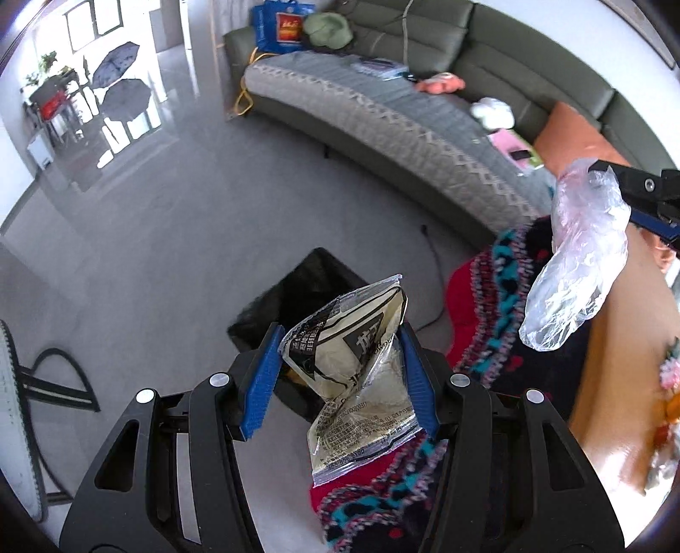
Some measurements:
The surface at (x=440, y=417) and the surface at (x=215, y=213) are 1115 mm apart.
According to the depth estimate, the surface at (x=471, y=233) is 811 mm from the camera.
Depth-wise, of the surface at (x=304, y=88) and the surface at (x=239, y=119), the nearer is the surface at (x=304, y=88).
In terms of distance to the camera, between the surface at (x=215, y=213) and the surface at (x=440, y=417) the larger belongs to the surface at (x=215, y=213).
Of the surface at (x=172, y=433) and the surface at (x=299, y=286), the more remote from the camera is the surface at (x=299, y=286).
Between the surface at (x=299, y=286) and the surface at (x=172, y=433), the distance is 642 mm.
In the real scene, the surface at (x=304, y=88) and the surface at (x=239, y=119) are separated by 713 mm, point to point.
